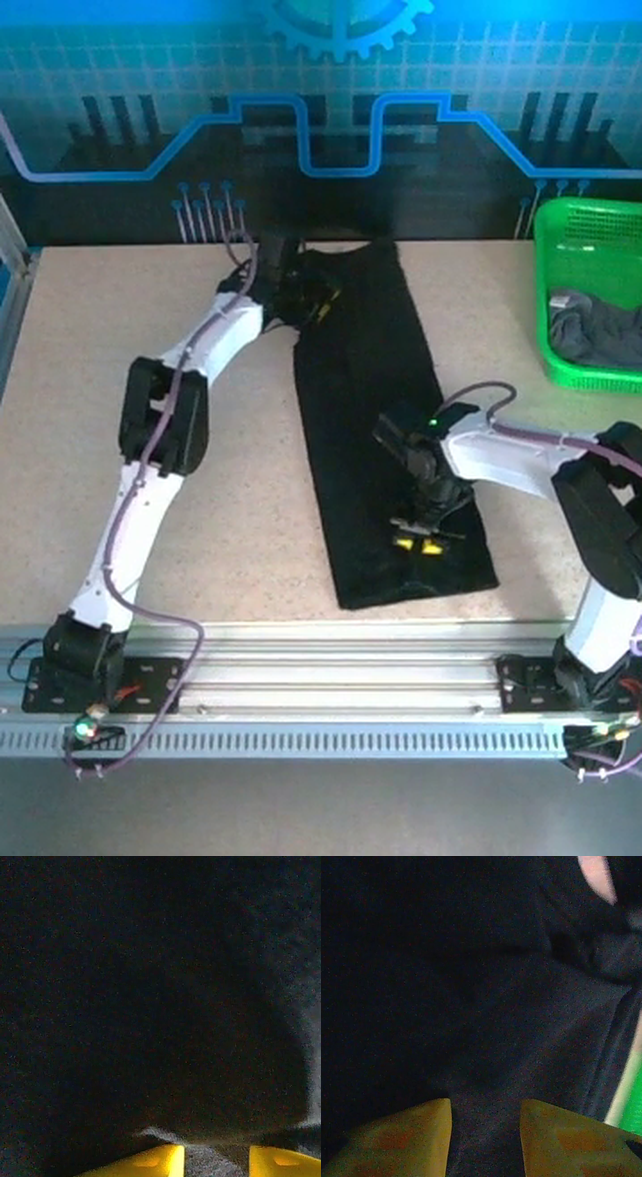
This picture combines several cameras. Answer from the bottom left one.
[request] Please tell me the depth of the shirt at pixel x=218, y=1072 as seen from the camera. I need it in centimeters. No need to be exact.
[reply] The depth is 8 cm.
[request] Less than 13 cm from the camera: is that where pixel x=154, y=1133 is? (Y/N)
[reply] Y
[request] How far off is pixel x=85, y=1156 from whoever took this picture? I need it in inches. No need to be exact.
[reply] About 4 in.
